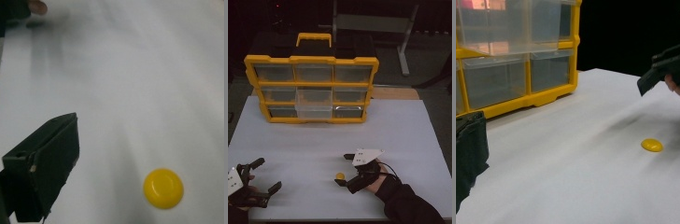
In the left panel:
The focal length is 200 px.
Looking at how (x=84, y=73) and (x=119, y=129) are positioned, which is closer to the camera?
(x=119, y=129)

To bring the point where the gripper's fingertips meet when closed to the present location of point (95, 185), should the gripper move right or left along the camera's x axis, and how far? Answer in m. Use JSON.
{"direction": "left", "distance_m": 0.038}

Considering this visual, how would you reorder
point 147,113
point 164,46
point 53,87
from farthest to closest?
point 164,46 > point 53,87 > point 147,113

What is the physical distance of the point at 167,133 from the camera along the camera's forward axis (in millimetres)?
175

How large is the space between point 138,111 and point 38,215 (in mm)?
141

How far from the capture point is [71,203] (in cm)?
15.2

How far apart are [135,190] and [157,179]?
18 millimetres

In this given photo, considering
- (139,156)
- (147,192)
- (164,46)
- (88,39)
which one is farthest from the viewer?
(88,39)

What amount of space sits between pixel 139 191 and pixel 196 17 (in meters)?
0.274

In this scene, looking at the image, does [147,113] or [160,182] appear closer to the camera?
[160,182]

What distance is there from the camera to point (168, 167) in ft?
0.511

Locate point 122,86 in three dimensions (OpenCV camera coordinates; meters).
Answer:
(0.012, -0.028, 0.219)

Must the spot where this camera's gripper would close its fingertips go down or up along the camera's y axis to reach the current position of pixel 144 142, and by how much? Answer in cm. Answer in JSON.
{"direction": "down", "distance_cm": 2.0}

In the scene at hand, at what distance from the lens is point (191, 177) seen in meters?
0.148

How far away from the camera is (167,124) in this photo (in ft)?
0.593

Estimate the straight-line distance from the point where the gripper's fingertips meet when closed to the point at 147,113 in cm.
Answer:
8.3

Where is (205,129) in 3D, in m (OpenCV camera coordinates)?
(0.084, 0.016, 0.172)

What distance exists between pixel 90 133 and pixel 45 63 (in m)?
0.125

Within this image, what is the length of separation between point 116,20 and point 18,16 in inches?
5.20

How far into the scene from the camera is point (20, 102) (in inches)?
8.83

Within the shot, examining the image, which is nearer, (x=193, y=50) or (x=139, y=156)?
(x=139, y=156)

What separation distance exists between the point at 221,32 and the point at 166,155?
0.209 m

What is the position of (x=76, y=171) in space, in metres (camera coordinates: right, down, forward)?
(-0.027, 0.047, 0.167)

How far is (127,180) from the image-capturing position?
0.155 m

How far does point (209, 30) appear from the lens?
26.9 cm

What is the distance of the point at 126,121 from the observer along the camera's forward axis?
189 mm

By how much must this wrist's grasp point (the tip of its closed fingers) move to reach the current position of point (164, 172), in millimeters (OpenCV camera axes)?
(14, 40, 41)
